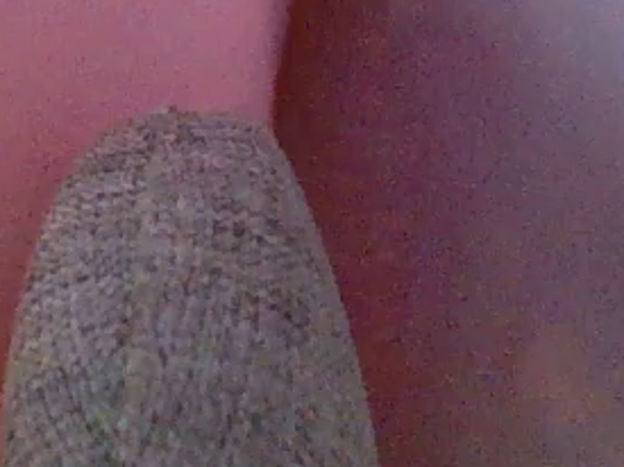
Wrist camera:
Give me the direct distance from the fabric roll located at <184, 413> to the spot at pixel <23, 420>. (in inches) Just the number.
0.5
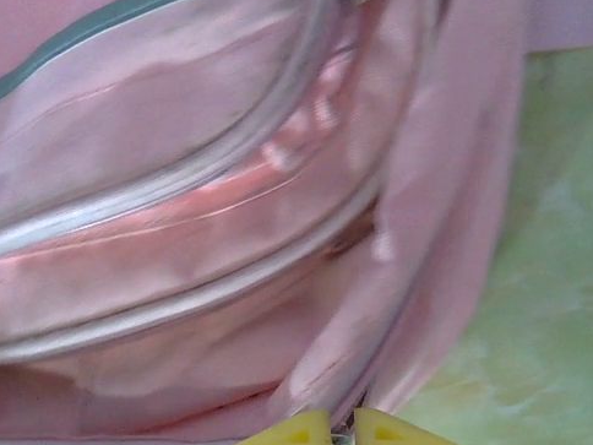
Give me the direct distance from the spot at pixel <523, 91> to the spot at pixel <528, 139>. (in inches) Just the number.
0.8
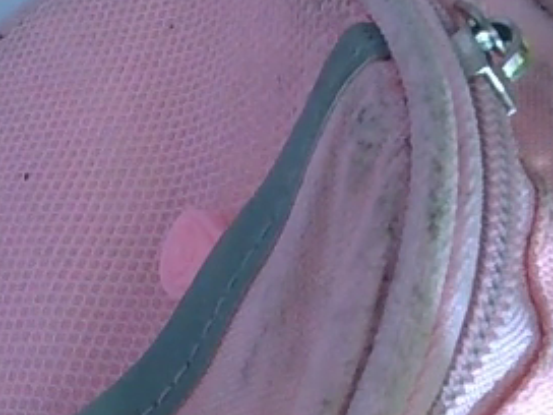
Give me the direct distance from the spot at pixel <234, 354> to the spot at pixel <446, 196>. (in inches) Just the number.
1.6
